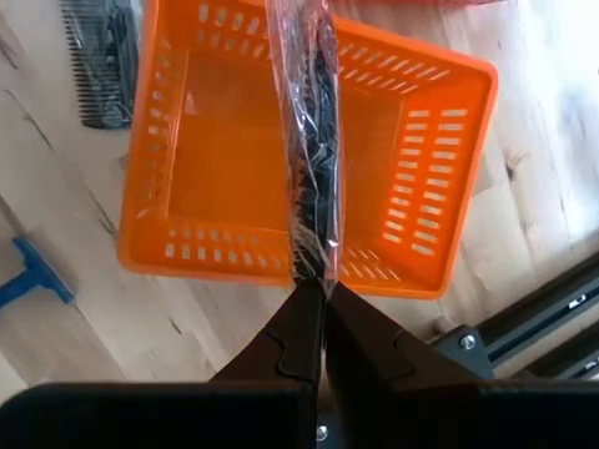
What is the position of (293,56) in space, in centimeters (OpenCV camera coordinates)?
(-0.2, -4.4, 10.5)

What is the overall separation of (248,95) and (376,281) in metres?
0.116

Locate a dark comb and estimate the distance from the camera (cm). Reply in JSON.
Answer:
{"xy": [104, 56], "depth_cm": 19.6}

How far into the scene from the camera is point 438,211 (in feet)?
0.659

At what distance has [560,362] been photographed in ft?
0.941

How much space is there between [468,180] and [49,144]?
0.205m

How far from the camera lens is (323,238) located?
0.105 m

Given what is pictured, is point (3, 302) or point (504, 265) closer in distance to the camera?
point (3, 302)

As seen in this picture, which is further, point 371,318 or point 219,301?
point 219,301

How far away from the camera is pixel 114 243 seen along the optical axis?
8.62 inches

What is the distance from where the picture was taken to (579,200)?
290mm

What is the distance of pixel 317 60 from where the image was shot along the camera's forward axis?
0.105m

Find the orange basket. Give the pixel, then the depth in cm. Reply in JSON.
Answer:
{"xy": [206, 162], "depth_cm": 21.4}

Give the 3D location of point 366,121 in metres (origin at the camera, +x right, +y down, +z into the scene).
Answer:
(0.037, -0.058, 0.228)

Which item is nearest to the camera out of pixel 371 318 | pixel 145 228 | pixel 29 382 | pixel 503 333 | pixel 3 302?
pixel 371 318

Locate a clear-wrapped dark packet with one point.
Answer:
[307, 137]

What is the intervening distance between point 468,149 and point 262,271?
0.109 m

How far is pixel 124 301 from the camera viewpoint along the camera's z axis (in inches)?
8.95

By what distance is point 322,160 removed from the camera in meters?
0.105

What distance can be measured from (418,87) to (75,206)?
0.626 ft
